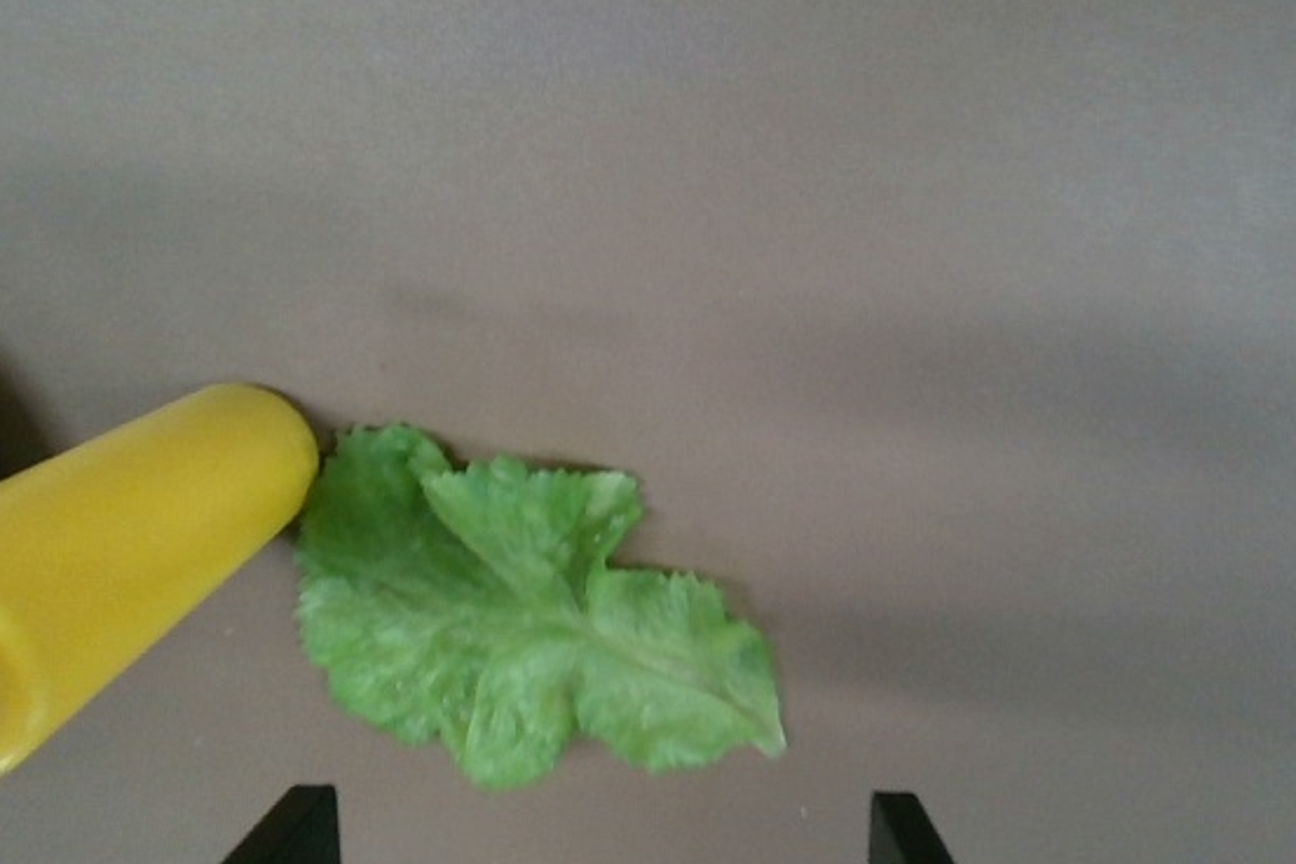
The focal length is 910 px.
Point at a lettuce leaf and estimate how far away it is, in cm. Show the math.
Pixel: (469, 619)
Opposite edges: (300, 573), (774, 679)
Span in pixels = sqrt((774 - 300)^2 + (679 - 573)^2) = 486 px
True span ≈ 15.8 cm
Depth = focal length * true span / span in pixels = 910 * 15.8 / 486 = 29.6 cm
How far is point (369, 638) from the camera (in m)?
0.295
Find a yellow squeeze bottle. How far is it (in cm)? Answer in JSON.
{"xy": [52, 577], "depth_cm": 16.8}
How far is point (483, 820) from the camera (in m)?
0.327
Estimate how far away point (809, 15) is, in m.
0.241
